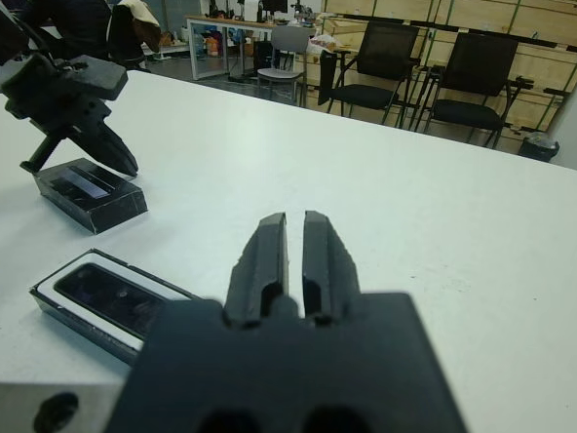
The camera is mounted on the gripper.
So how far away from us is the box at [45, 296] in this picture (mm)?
183 millimeters, roughly.
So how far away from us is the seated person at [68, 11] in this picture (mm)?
1779 millimeters, roughly.
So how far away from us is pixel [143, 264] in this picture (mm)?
242 millimeters, roughly.
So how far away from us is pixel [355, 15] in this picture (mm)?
2889 millimeters, roughly.
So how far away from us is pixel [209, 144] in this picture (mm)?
453 millimeters, roughly.
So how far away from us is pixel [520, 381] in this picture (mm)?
177 millimeters, roughly.
